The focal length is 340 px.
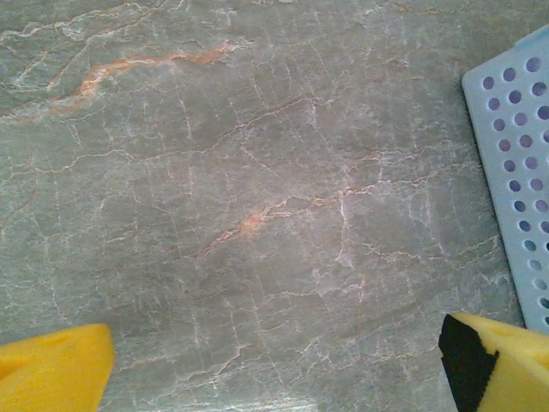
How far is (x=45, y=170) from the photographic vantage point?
0.166 m

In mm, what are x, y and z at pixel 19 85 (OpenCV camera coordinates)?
(-123, -59, 164)

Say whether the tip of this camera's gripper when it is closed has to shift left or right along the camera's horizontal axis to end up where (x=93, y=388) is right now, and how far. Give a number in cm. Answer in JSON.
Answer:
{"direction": "left", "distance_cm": 4.7}

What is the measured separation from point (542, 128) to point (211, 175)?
211 millimetres

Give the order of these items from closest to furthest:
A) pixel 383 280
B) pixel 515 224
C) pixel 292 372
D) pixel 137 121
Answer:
pixel 137 121, pixel 292 372, pixel 383 280, pixel 515 224

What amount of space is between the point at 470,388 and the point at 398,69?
213 millimetres

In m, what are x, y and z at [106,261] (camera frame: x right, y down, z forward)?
(-0.085, 0.028, 0.174)

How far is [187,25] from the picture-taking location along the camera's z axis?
0.624 feet

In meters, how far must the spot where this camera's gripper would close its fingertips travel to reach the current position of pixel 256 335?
0.112

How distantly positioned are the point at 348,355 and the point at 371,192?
4.22 inches

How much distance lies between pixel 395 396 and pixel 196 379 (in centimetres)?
13.7

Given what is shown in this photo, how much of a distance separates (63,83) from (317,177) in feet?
0.487

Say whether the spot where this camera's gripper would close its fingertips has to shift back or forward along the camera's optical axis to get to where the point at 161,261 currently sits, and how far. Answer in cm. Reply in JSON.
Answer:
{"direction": "forward", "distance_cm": 8.9}

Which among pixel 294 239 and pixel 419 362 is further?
pixel 419 362

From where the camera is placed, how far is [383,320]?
226 mm

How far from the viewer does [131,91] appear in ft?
0.590

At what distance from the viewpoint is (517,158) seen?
23.1cm

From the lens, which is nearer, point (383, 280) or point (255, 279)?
point (255, 279)

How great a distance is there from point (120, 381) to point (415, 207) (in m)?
0.211

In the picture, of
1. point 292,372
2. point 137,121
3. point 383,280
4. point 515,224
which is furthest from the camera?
point 515,224

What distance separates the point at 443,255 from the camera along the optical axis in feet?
0.800

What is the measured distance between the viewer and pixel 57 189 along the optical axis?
0.168 meters

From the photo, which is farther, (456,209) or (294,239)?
(456,209)

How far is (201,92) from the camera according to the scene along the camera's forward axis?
19.2 centimetres

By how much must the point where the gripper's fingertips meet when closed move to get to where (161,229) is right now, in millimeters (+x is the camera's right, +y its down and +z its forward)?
(-60, -22, 89)

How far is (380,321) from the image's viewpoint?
225 millimetres

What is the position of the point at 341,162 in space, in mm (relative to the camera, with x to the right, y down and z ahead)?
(46, -29, 219)
